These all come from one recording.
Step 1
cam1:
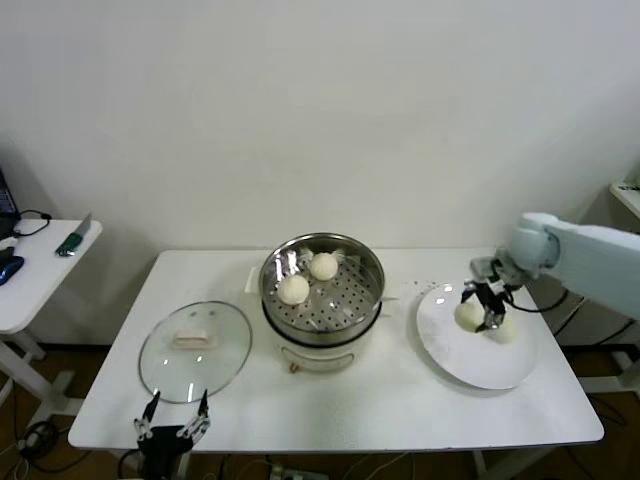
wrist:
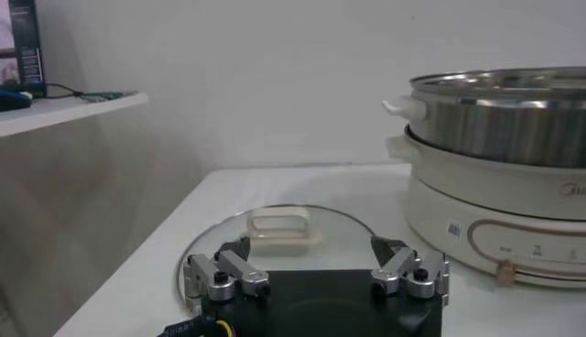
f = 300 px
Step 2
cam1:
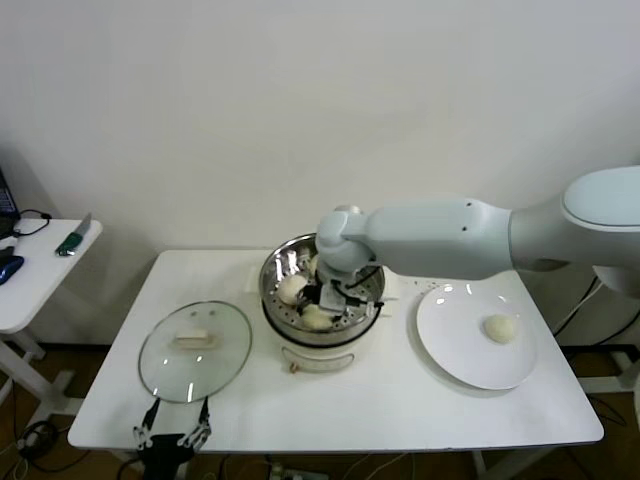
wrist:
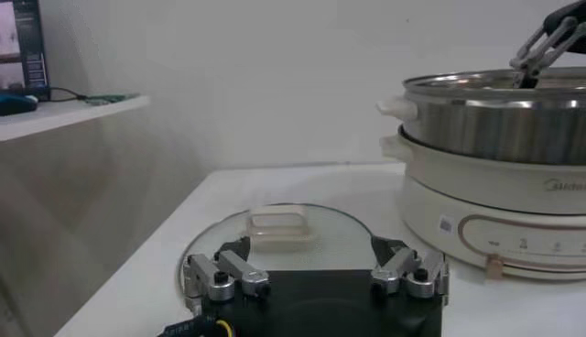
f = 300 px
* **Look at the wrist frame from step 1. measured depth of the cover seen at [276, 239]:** 41 cm
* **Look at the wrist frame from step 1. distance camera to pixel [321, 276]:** 18 cm
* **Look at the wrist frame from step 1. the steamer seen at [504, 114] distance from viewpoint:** 29 cm
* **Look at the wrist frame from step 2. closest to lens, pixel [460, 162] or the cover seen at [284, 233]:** Pixel [460, 162]
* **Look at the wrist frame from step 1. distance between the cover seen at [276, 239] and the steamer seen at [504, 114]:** 30 cm
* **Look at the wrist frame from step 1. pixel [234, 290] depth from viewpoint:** 16 cm
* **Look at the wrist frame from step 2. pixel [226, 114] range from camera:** 77 cm
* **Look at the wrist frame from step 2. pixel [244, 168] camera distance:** 81 cm
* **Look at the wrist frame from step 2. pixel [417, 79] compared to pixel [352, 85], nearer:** Pixel [417, 79]
